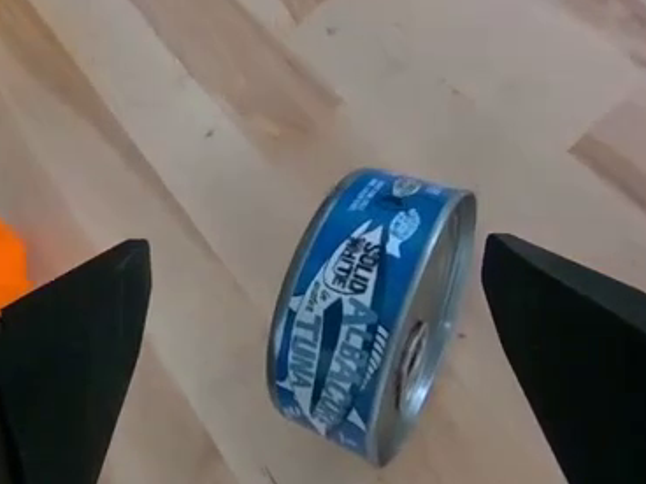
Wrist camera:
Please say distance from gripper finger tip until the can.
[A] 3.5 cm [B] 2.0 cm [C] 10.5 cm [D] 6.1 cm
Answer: A
